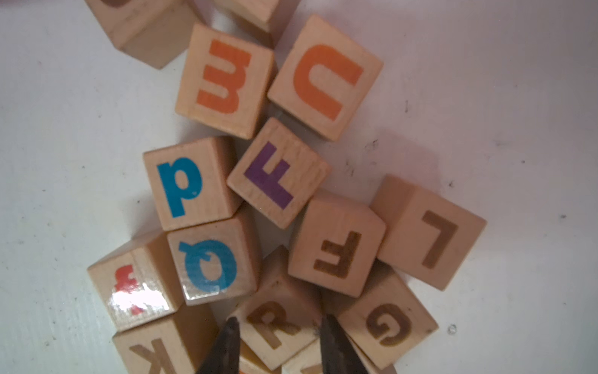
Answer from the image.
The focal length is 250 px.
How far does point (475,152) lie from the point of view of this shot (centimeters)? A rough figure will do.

12cm

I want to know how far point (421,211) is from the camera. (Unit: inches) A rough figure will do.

4in

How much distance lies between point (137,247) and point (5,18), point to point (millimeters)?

119mm

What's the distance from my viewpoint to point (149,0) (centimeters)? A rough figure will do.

9cm

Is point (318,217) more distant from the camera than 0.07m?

Yes

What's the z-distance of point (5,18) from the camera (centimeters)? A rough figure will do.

11cm

